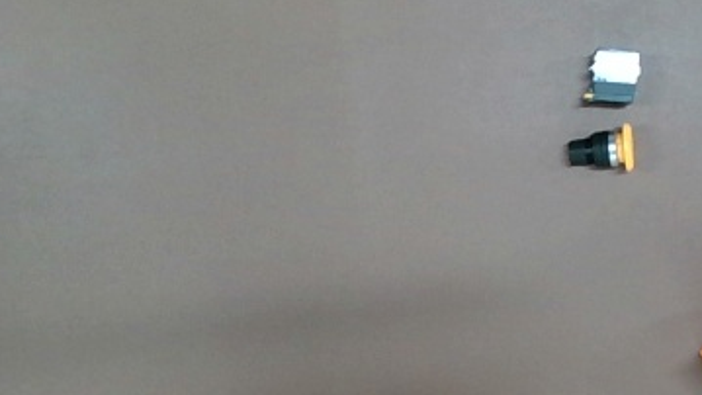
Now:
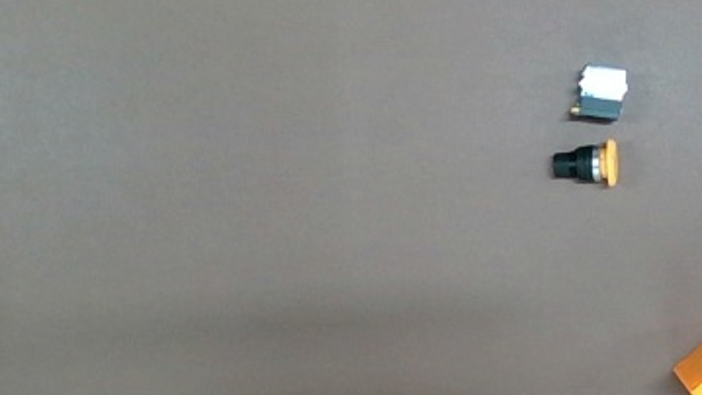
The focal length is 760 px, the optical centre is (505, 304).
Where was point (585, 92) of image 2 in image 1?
[598, 77]
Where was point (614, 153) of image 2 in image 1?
[631, 137]
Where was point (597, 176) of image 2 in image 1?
[614, 162]
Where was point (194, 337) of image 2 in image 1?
[215, 347]
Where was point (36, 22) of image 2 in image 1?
[35, 38]
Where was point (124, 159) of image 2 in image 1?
[133, 172]
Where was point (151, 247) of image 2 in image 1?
[166, 259]
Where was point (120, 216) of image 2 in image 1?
[133, 229]
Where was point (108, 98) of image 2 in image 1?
[114, 111]
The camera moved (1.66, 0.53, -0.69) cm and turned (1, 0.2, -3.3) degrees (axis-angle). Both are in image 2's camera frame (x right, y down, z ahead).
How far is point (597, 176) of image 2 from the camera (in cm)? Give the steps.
Match in image 1: (614, 162)
Lens distortion: small
With the camera's turn undone = (614, 162) rotated by (-1, -0.2, 3.3) degrees = (619, 182)
Parallax in x = 619 − 597 = 22 px
Pixels from centre = 619 − 505 = 114 px
Depth = (focal length × move right − pixels from centre × move ahead) ÷ parallax = (760 × 1.66 − 114 × (-0.69)) ÷ 22 = (1261.6 − (-78.66)) ÷ 22 = 1340.26 ÷ 22 = 60.9 cm
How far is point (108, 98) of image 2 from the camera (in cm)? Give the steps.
Match in image 1: (114, 111)
Lens distortion: small
With the camera's turn undone = (114, 111) rotated by (-1, -0.2, 3.3) degrees = (124, 103)
Parallax in x = 124 − 108 = 16 px
Pixels from centre = 124 − 505 = -381 px
Depth = (focal length × move right − pixels from centre × move ahead) ÷ parallax = (760 × 1.66 − (-381) × (-0.69)) ÷ 16 = (1261.6 − 262.89) ÷ 16 = 998.71 ÷ 16 = 62.4 cm
